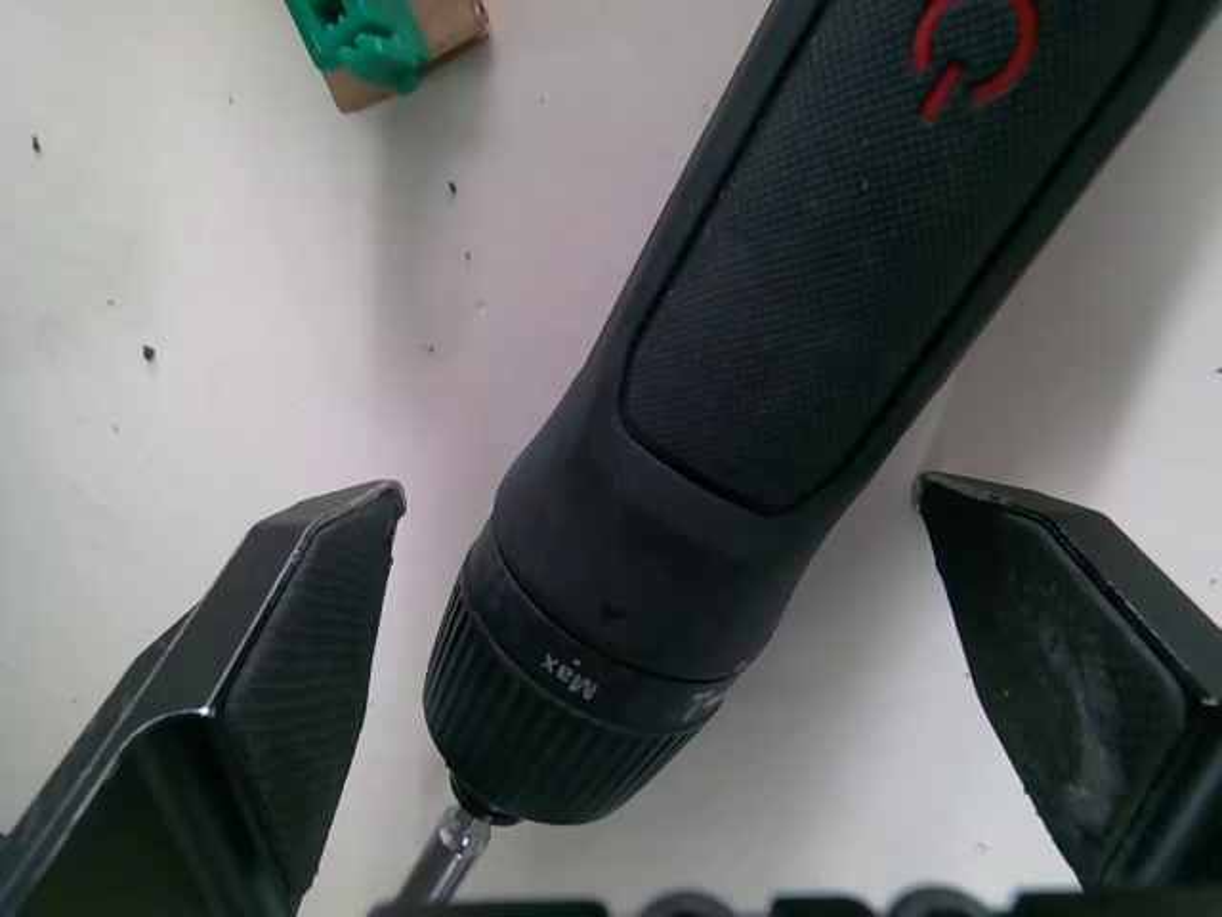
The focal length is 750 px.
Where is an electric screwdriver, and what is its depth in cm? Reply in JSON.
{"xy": [898, 148], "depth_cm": 6.2}
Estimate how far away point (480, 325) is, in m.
0.111
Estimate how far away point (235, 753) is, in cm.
6.0
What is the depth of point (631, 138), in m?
0.095
